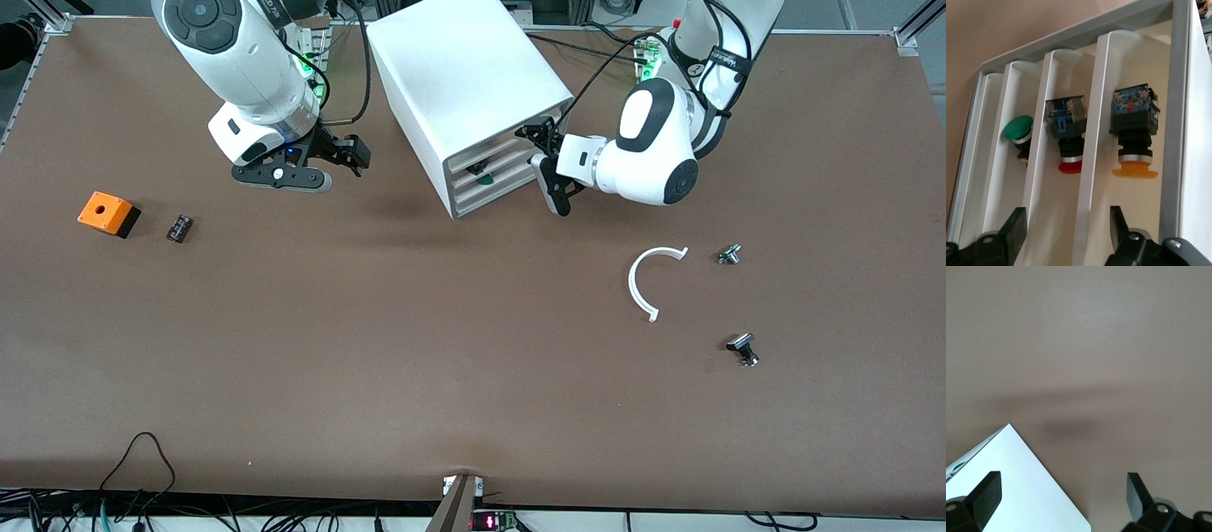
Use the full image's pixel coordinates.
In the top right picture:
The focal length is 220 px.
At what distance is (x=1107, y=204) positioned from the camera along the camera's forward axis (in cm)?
18.4

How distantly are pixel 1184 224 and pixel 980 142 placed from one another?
0.268 m

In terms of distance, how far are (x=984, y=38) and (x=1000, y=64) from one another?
0.082 m

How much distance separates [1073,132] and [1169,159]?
0.104m

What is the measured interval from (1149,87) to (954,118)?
25.7 cm

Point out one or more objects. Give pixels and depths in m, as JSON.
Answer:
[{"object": "red-capped button", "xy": [1069, 138], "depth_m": 0.217}]

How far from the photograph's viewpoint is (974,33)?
0.316 m

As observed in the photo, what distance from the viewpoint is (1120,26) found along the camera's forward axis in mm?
178

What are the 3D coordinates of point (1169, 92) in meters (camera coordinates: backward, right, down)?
(-0.132, 0.056, -0.025)

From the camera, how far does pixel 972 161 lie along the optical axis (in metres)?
0.290

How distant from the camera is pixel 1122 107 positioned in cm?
18.6

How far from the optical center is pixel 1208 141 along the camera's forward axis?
198 mm

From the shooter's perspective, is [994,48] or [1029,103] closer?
[1029,103]

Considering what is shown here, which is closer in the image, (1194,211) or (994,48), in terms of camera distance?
(1194,211)

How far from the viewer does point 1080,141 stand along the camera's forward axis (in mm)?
219

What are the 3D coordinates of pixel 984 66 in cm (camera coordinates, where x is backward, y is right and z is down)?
(-30.9, -13.6, -9.6)

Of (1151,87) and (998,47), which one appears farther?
(998,47)

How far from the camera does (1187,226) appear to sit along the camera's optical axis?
0.124 m
